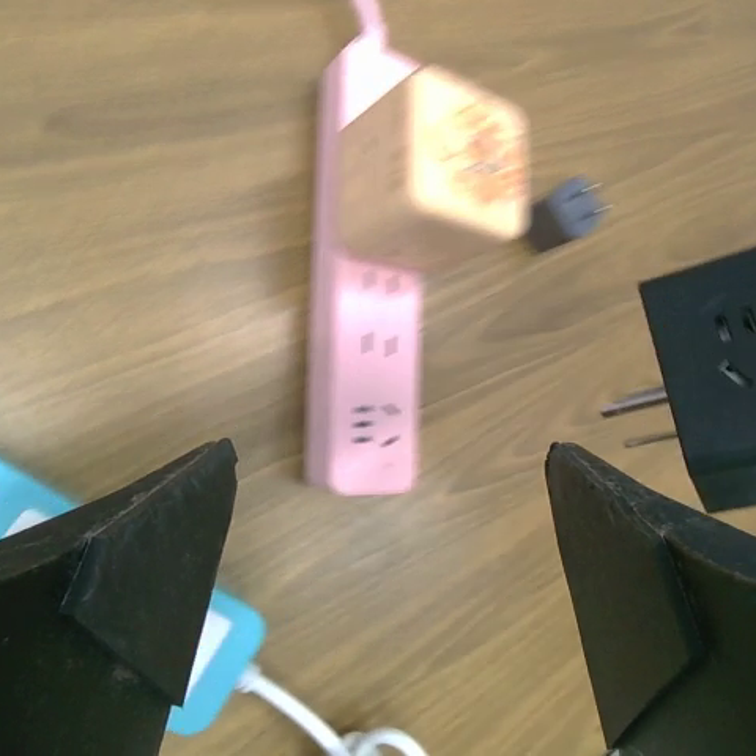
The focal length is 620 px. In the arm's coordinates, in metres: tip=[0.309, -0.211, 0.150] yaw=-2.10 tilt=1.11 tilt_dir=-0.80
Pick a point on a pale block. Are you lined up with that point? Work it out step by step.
Pale block: pixel (459, 150)
Going straight down, the gripper lands at: (256, 466)
Error right in the image: about 0.048 m
Error up in the image: about 0.112 m
Image right, in the arm's axes = (cos(yaw), sin(yaw)) = (cos(-2.10), sin(-2.10)) = (-0.505, -0.863)
Image up, in the arm's axes = (-sin(yaw), cos(yaw)) = (0.863, -0.505)
Move = error right * image right + error up * image up = 0.048 * (-0.505, -0.863) + 0.112 * (0.863, -0.505) = (0.072, -0.098) m
Target = tip + move = (0.309, -0.211) + (0.072, -0.098) = (0.381, -0.309) m
Distance to move = sqrt(0.072^2 + (-0.098)^2) = 0.122 m
Lined up (within 0.02 m)? 0.122 >= 0.02, so no
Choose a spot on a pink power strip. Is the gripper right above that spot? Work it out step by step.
Pink power strip: pixel (364, 370)
Going straight down, the gripper lands at: (256, 466)
Error right in the image: about 0.037 m
Error up in the image: about 0.039 m
Image right, in the arm's axes = (cos(yaw), sin(yaw)) = (cos(-2.10), sin(-2.10)) = (-0.505, -0.863)
Image up, in the arm's axes = (-sin(yaw), cos(yaw)) = (0.863, -0.505)
Move = error right * image right + error up * image up = 0.037 * (-0.505, -0.863) + 0.039 * (0.863, -0.505) = (0.015, -0.052) m
Target = tip + move = (0.309, -0.211) + (0.015, -0.052) = (0.324, -0.263) m
Distance to move = sqrt(0.015^2 + (-0.052)^2) = 0.054 m
Lined up (within 0.02 m)? 0.054 >= 0.02, so no
